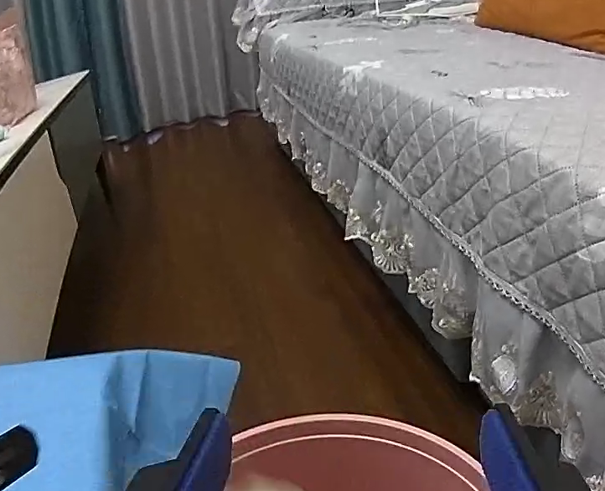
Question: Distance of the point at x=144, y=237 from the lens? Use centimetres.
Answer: about 128.9 cm

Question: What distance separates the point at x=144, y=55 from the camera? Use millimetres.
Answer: about 1983 mm

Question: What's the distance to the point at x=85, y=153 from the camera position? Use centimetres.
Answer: about 114.3 cm

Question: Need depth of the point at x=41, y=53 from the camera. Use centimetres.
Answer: about 182.1 cm

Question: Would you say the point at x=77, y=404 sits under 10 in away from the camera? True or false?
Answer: false

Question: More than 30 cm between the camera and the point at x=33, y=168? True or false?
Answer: true

